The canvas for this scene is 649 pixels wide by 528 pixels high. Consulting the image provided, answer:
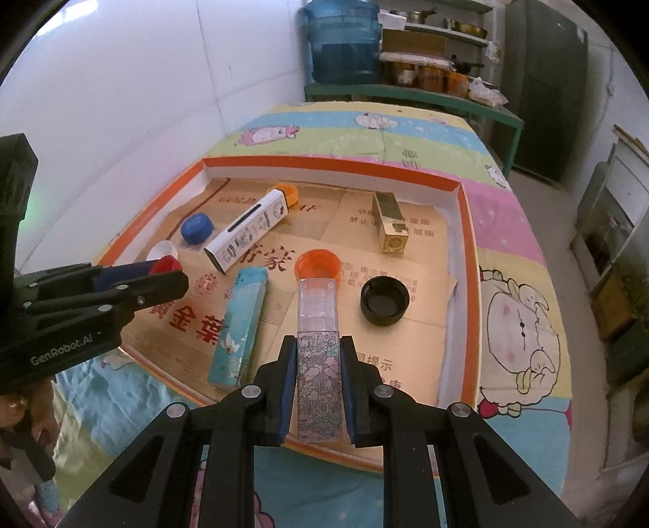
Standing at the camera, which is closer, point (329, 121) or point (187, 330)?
point (187, 330)

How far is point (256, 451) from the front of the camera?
106mm

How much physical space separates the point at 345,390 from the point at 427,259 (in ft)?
0.413

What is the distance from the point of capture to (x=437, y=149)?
1.027ft

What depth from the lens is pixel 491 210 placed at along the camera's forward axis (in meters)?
0.218

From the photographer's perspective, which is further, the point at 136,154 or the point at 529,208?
the point at 529,208

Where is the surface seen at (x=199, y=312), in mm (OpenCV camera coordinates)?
(-86, 25, 163)

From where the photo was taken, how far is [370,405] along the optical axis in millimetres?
74

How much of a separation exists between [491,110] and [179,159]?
0.925 metres

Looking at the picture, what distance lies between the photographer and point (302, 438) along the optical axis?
8.7cm

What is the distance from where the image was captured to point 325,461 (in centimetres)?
10.2

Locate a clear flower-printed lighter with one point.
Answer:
(319, 345)

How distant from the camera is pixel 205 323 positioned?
15.7 cm

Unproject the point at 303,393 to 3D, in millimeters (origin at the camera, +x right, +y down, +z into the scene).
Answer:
(-7, 49, 98)

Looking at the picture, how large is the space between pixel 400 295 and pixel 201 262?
0.506 ft

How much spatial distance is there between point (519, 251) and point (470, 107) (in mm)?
757

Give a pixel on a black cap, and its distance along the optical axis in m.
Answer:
(383, 301), 0.154 m

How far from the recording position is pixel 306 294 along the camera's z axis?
13.1 cm

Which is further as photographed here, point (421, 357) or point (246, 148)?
point (246, 148)
